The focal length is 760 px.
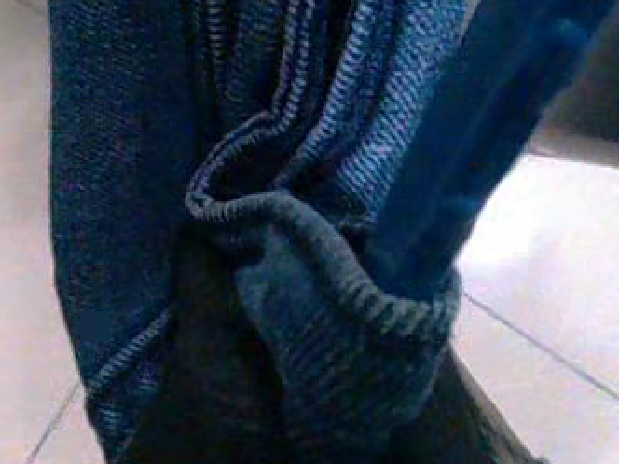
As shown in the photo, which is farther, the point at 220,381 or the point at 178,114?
the point at 178,114

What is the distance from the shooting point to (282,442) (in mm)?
60

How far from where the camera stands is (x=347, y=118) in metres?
0.072

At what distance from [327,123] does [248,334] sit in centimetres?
2.2

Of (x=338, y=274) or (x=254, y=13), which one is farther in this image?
(x=254, y=13)

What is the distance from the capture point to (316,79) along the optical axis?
3.00 inches

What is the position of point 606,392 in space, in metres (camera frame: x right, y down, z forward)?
(0.299, 0.163, 0.788)

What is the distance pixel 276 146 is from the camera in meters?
0.079

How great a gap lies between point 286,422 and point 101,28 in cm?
5.8

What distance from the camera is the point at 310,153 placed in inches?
2.88

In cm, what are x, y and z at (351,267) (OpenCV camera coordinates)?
(0.3, 0.3, 5.9)

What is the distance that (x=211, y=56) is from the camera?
0.090 m

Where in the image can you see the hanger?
(528, 49)

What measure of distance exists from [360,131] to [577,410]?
79.2cm

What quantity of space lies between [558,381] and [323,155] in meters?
0.769

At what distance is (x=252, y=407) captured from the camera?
60mm

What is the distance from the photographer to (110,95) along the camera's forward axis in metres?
0.095

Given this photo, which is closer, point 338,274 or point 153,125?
point 338,274
